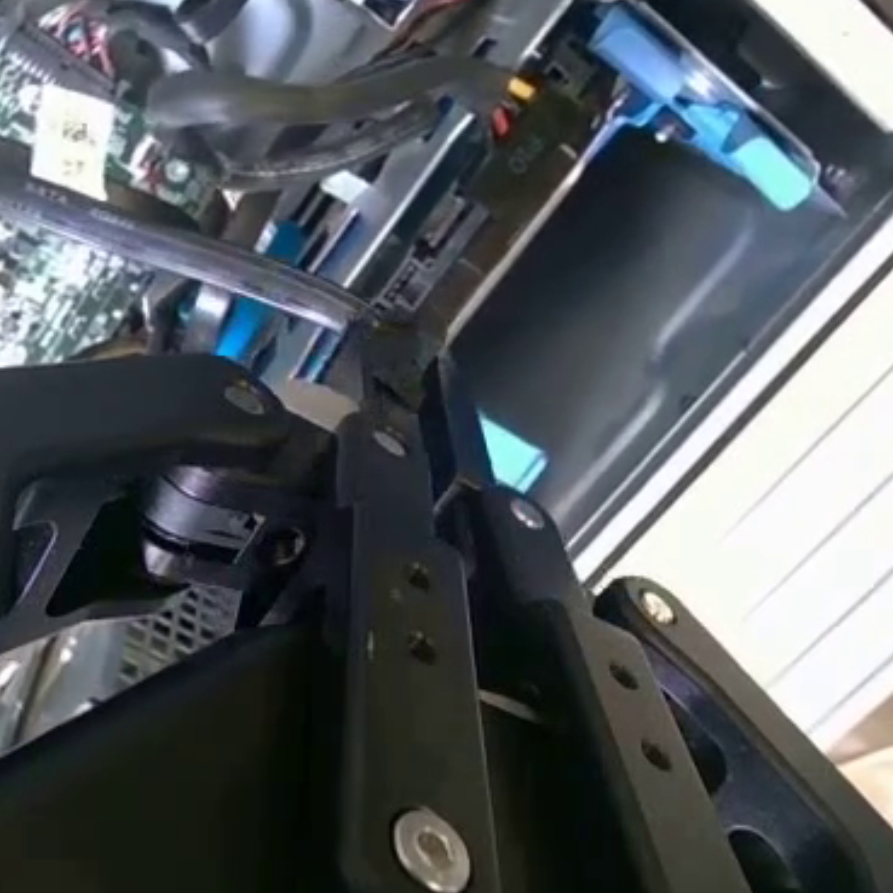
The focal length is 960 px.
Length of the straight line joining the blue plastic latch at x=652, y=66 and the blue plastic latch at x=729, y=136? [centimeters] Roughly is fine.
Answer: 2 cm
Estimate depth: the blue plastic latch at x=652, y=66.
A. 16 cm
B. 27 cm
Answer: A
